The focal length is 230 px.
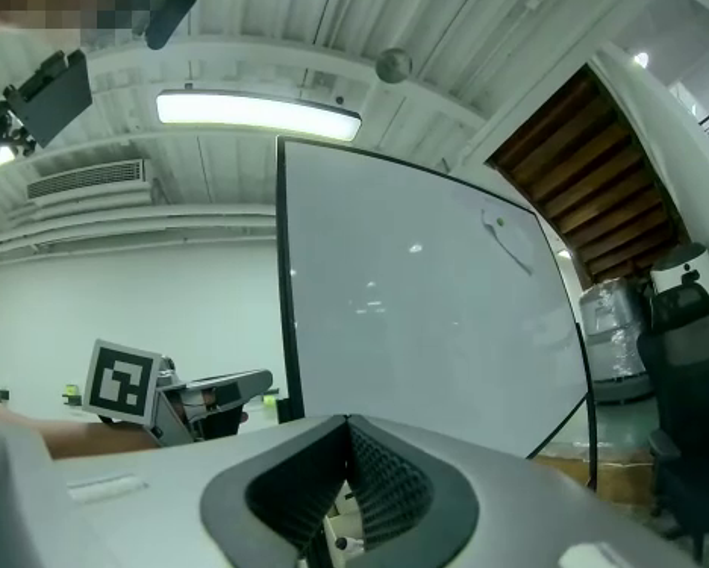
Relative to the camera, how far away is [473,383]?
0.45 meters

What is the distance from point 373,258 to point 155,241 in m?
2.54

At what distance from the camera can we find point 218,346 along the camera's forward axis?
6.100 feet

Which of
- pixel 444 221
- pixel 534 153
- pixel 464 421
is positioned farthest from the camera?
pixel 534 153

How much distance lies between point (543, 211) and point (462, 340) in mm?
2374

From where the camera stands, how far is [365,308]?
0.41m

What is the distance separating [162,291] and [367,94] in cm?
238.1

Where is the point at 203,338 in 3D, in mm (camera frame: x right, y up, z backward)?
(-1390, -485, -1833)

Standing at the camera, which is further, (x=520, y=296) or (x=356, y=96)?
(x=356, y=96)

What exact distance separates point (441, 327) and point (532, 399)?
39.8cm

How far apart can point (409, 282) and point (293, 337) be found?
265 mm

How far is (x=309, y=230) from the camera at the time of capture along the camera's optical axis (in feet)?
1.40

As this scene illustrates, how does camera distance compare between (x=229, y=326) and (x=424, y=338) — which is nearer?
(x=424, y=338)

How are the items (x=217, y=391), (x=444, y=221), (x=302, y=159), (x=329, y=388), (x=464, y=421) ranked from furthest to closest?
1. (x=444, y=221)
2. (x=302, y=159)
3. (x=464, y=421)
4. (x=329, y=388)
5. (x=217, y=391)

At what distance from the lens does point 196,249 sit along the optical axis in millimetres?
2099

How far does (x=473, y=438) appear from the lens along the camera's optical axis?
0.40 metres

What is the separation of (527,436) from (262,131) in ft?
6.49

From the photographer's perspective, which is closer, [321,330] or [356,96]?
[321,330]

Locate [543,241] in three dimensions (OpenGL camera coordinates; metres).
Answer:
(0.866, 0.209, -0.888)

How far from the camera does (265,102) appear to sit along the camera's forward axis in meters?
1.04

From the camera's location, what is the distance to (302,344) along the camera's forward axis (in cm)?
34.1

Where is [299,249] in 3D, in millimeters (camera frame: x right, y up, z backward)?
(-99, 63, -404)

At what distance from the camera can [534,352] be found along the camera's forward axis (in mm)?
577
